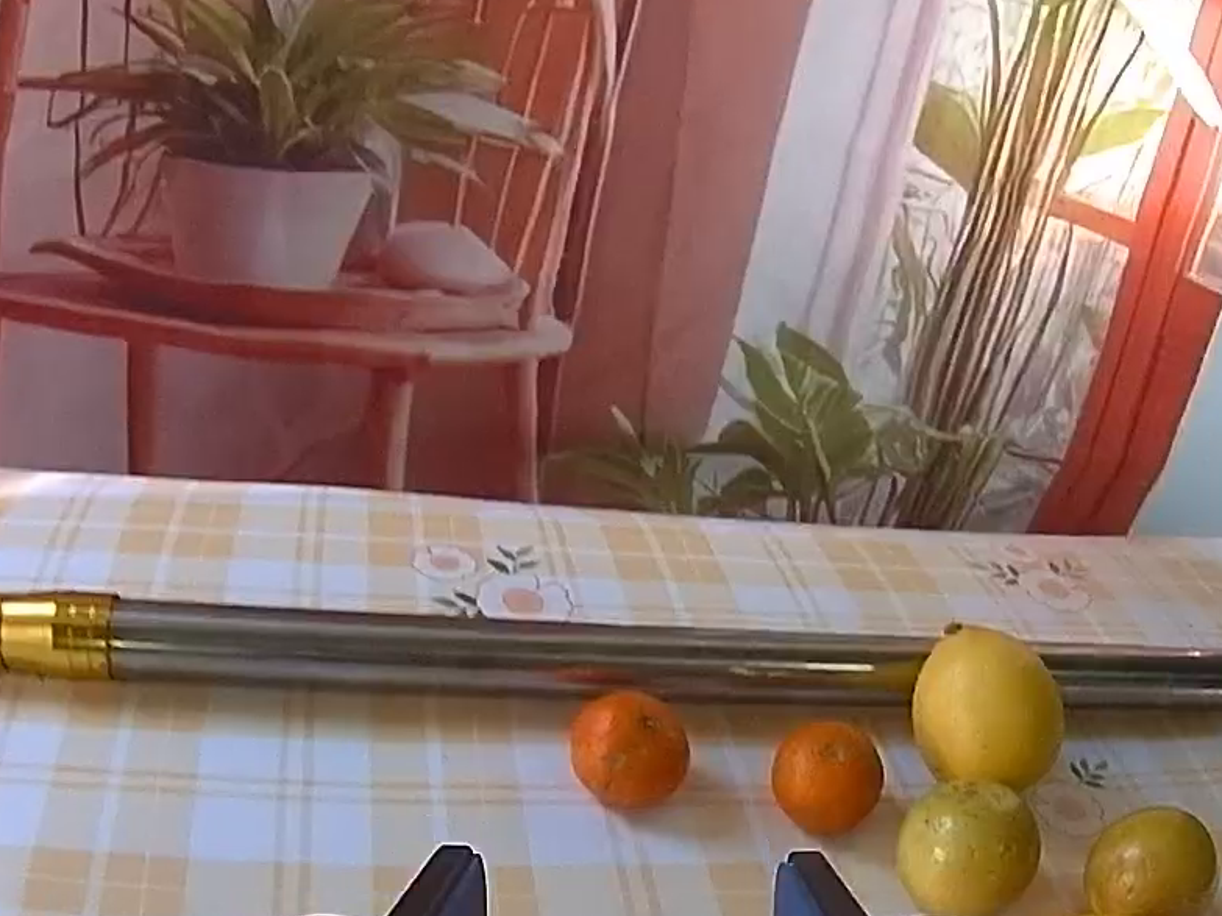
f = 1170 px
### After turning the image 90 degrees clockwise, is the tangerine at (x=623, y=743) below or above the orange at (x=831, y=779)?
Above.

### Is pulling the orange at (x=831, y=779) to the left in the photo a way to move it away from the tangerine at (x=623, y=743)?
No.

